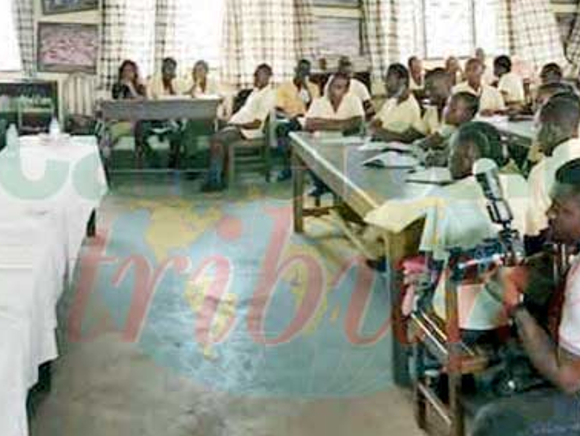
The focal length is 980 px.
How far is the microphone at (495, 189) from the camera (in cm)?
328.5
